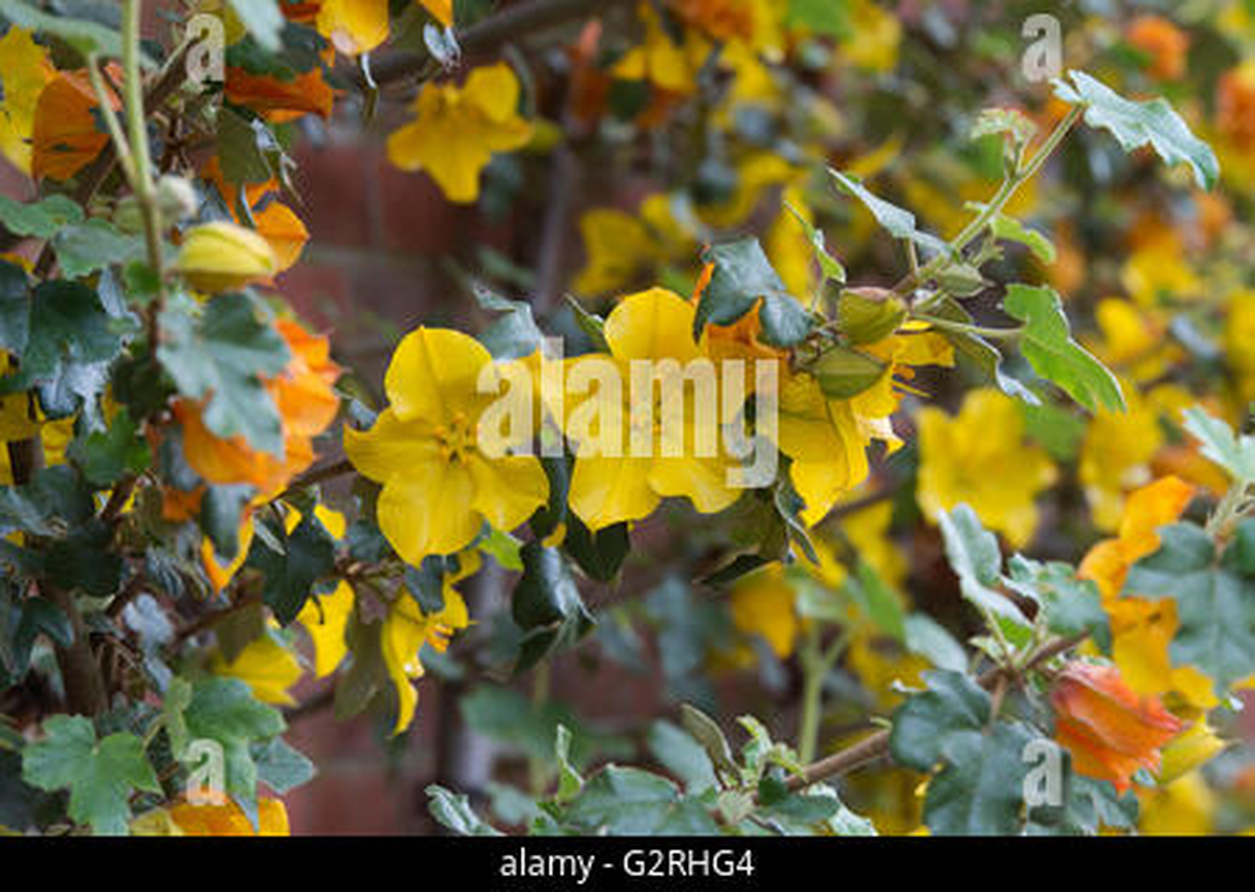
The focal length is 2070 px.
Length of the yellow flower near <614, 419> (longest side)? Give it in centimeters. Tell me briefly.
Approximately 5.5 cm.
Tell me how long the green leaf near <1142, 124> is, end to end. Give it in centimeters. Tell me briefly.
Around 4.6 cm, longest side.
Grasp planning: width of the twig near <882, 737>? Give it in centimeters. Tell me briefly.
About 0.5 cm.
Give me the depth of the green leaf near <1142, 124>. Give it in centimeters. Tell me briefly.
Its depth is about 51.7 cm.
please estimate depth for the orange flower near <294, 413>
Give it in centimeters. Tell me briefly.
Approximately 45.4 cm.
